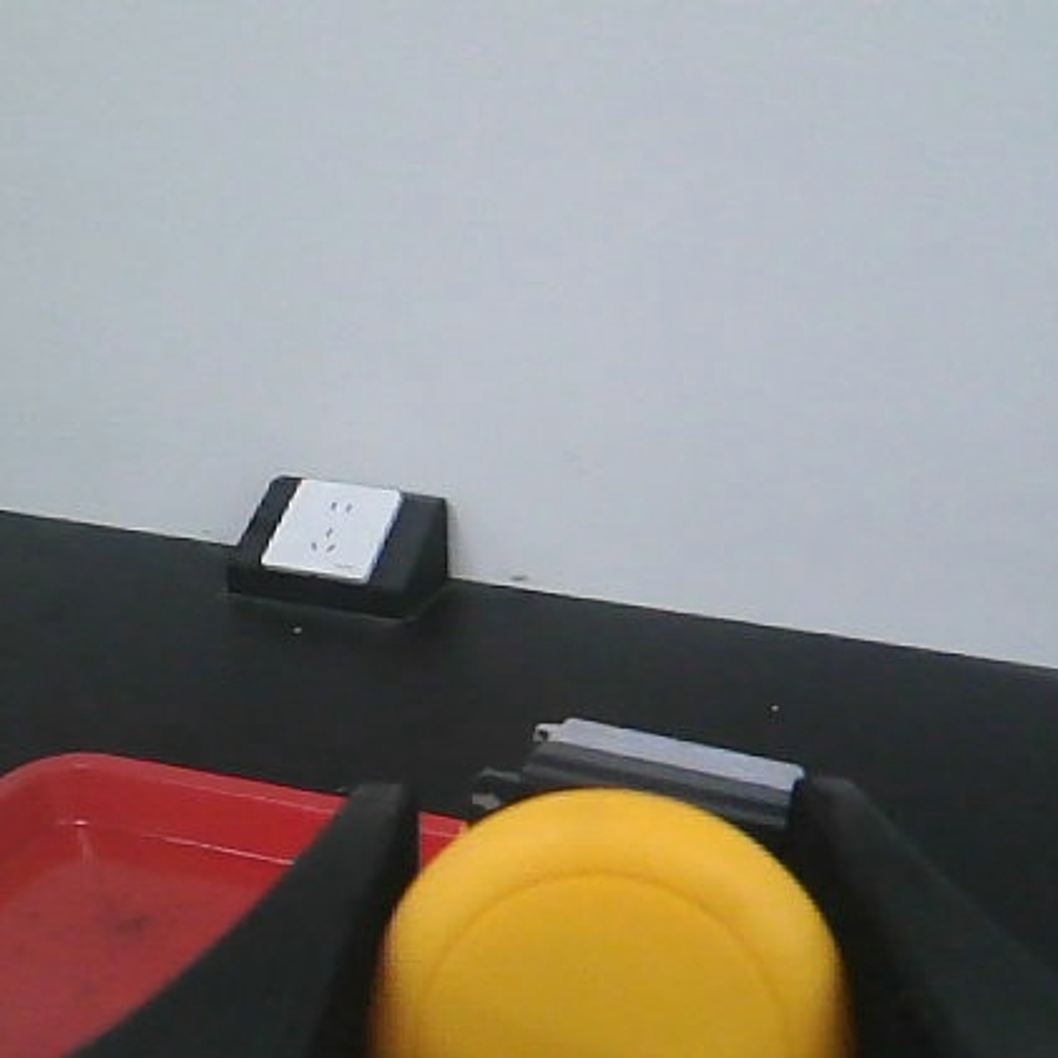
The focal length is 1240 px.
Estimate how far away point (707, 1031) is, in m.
0.10
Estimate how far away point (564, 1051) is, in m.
0.09
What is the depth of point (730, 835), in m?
0.11
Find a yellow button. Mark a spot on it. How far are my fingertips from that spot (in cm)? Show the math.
Where the fingertips would meet: at (601, 873), depth: about 12.0 cm
Yellow button: at (611, 1003), depth: about 9.5 cm
Ahead = object depth - fingertip depth = 9.5 - 12.0 = -2.5 cm
Right of the fingertips: about 0.1 cm
Down from the fingertips: about 0.4 cm
Straight-line distance = sqrt(ahead^2 + right^2 + down^2) = sqrt((-2.5)^2 + 0.1^2 + 0.4^2) = 2.5 cm
